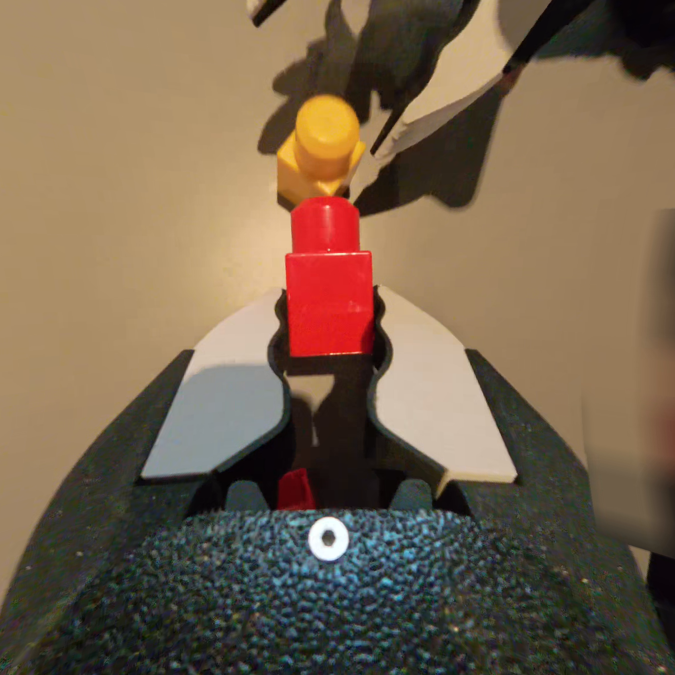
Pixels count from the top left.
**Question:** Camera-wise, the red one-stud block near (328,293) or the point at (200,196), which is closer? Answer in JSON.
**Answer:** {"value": "red one-stud block near (328,293)"}

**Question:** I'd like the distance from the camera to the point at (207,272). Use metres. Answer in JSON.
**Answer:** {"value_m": 0.174}

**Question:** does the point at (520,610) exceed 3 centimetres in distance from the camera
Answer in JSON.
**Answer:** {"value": true}

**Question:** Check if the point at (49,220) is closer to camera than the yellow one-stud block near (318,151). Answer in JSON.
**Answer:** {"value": false}

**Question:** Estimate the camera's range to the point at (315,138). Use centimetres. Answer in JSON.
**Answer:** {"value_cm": 12.8}

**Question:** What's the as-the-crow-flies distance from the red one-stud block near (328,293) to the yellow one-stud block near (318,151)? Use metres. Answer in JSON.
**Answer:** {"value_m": 0.063}

